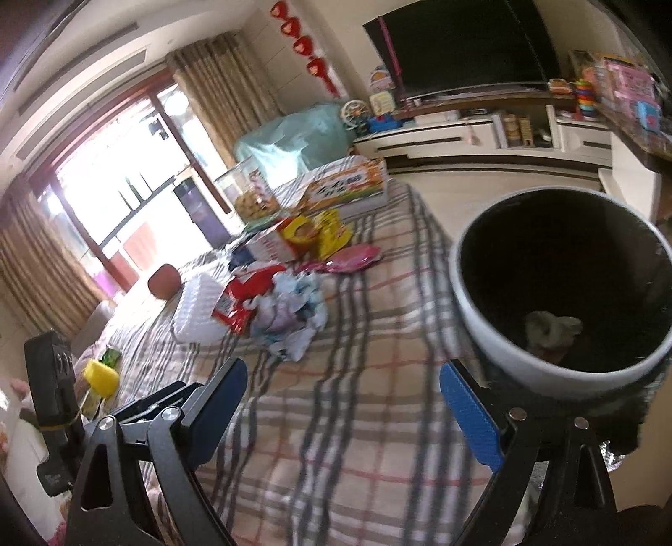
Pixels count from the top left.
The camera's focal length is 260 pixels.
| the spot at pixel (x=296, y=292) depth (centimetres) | 21 |
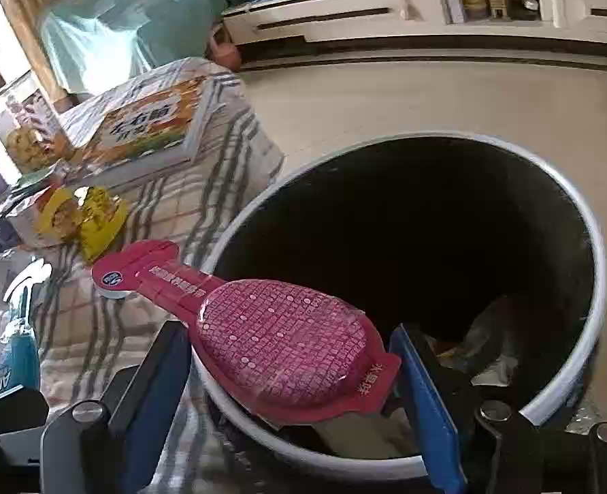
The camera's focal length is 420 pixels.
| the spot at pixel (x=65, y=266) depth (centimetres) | 32 |
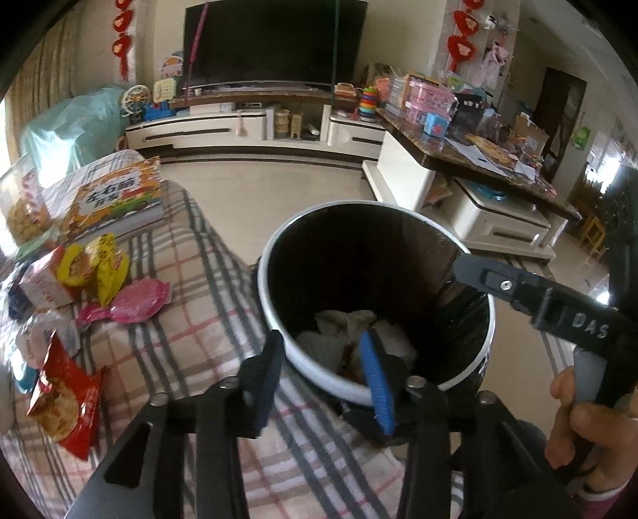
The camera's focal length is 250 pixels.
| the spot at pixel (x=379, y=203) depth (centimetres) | 25 |
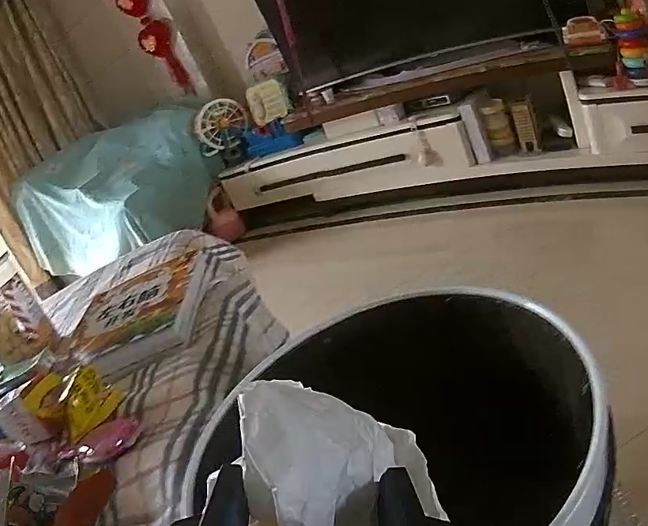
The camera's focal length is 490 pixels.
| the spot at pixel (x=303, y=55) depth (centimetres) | 185 |
